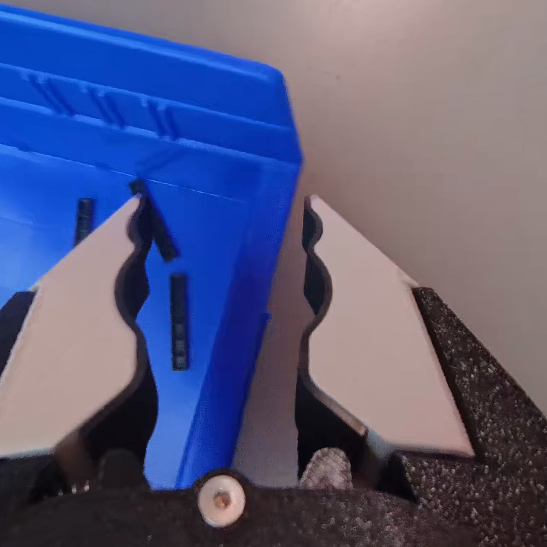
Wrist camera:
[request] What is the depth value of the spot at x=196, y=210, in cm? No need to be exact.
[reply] 21 cm
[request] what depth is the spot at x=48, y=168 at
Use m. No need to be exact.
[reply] 0.20 m
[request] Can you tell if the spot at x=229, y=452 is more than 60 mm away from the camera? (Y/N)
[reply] Y
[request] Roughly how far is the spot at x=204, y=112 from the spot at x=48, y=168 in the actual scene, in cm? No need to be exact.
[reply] 12 cm
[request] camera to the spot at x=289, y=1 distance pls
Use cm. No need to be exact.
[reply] 23 cm
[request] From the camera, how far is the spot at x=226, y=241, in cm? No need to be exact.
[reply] 21 cm
